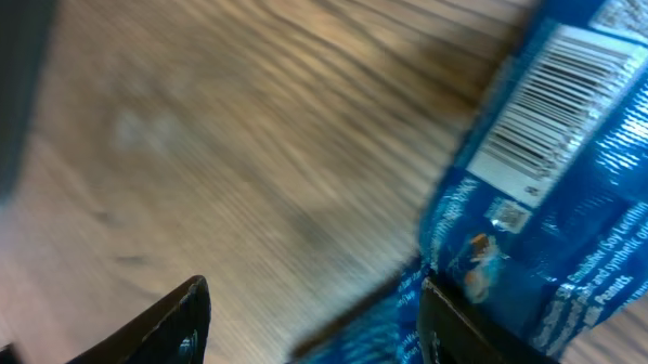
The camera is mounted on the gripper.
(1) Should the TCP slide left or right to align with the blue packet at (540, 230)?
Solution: right
